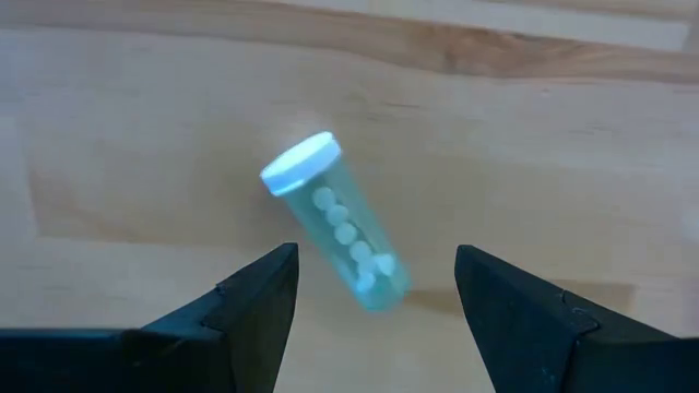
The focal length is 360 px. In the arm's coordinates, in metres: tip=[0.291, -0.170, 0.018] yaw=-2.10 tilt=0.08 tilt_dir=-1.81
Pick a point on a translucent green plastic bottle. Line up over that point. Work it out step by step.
Translucent green plastic bottle: at (351, 236)
Where the gripper would land: (375, 235)
Offset right in the picture ≈ -0.010 m
Offset up in the picture ≈ 0.003 m
Picture right, in the arm's axes = (cos(yaw), sin(yaw)) = (cos(-2.10), sin(-2.10)) = (-0.505, -0.863)
Picture up, in the arm's axes = (-sin(yaw), cos(yaw)) = (0.863, -0.505)
Move = offset right · picture right + offset up · picture up = -0.010 · (-0.505, -0.863) + 0.003 · (0.863, -0.505) = (0.008, 0.007) m
Goal = tip + move = (0.291, -0.170) + (0.008, 0.007) = (0.299, -0.163) m
Length of the move = √(0.008² + 0.007²) = 0.011 m
Lined up before the move (within 0.02 m)? 0.011 < 0.02, so yes
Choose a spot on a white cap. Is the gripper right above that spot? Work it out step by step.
White cap: at (311, 156)
Where the gripper would land: (375, 235)
Offset right in the picture ≈ -0.022 m
Offset up in the picture ≈ 0.031 m
Picture right, in the arm's axes = (cos(yaw), sin(yaw)) = (cos(-2.10), sin(-2.10)) = (-0.505, -0.863)
Picture up, in the arm's axes = (-sin(yaw), cos(yaw)) = (0.863, -0.505)
Move = offset right · picture right + offset up · picture up = -0.022 · (-0.505, -0.863) + 0.031 · (0.863, -0.505) = (0.038, 0.003) m
Goal = tip + move = (0.291, -0.170) + (0.038, 0.003) = (0.329, -0.167) m
Length of the move = √(0.038² + 0.003²) = 0.038 m
Lined up (within 0.02 m)? 0.038 ≥ 0.02, so no
